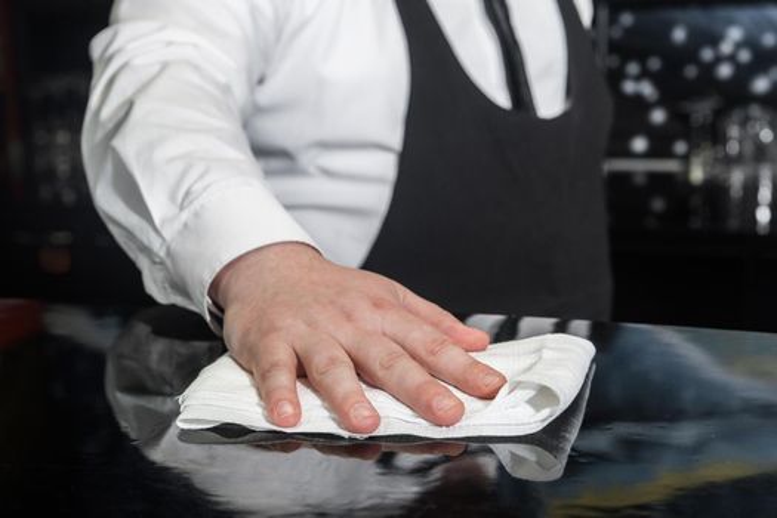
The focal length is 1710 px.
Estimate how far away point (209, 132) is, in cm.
117.7
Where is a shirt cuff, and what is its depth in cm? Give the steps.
Pixel: (224, 240)
Endpoints: (169, 292), (273, 196)
Size in pixels = sqrt((273 - 169)^2 + (292 - 196)^2) = 142 px
Real size: about 9.1 cm
Distance from the camera = focal length * real size / size in pixels = 1710 * 9.1 / 142 = 109.6 cm
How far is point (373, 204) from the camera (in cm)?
141.7
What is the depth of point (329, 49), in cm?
139.1
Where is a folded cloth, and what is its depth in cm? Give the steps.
Pixel: (500, 415)
Endpoints: (181, 412), (580, 385)
Size in pixels = sqrt((580 - 181)^2 + (412 - 385)^2) = 400 px
Real size: about 21.1 cm
Distance from the camera = focal length * real size / size in pixels = 1710 * 21.1 / 400 = 90.2 cm
